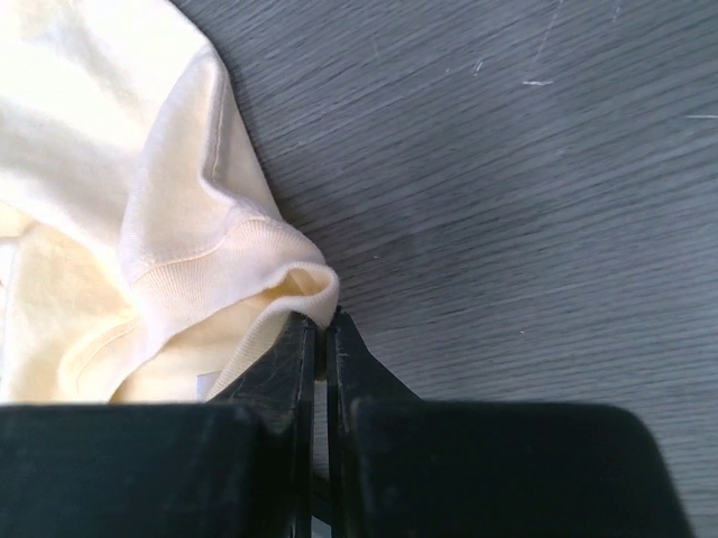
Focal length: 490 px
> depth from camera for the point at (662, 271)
I'd say 145mm.
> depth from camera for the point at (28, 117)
I'd say 205mm.
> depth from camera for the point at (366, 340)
I'd say 184mm.
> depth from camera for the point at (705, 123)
I'd say 137mm.
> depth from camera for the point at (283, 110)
I'd say 185mm.
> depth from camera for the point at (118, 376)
I'd say 194mm.
